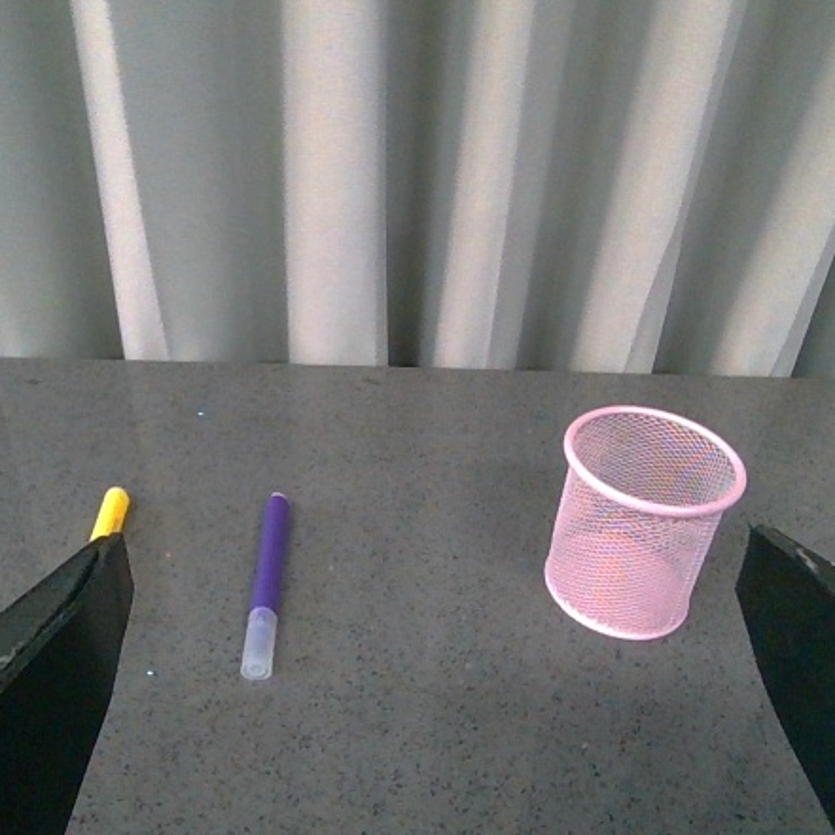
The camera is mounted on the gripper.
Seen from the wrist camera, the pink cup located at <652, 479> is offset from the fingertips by sixteen centimetres right.
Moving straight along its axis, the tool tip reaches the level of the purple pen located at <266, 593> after twenty-three centimetres.
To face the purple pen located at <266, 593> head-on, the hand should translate six centimetres left and twenty-three centimetres down.
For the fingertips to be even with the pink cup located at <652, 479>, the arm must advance twenty-seven centimetres.
